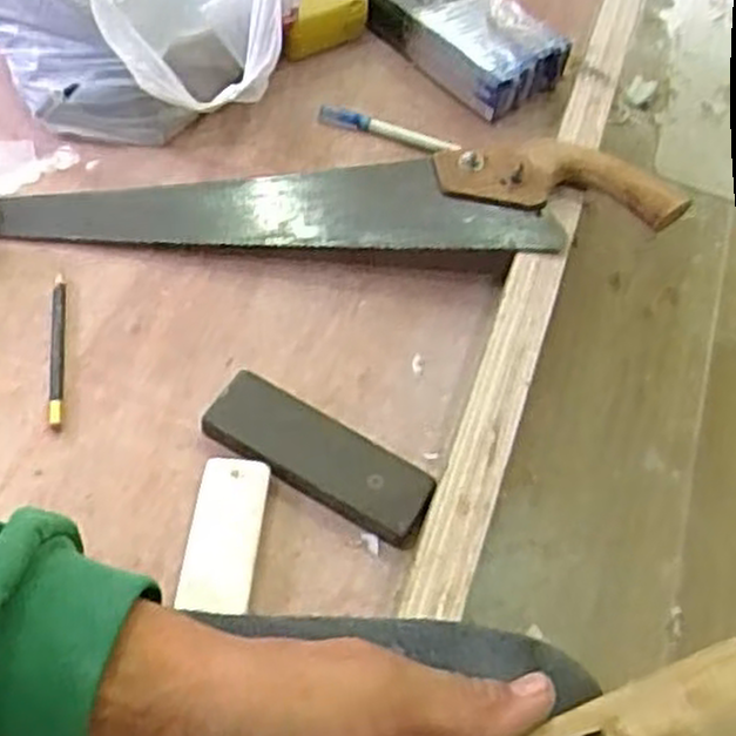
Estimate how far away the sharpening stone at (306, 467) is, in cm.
60.3
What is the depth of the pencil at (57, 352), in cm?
64.2
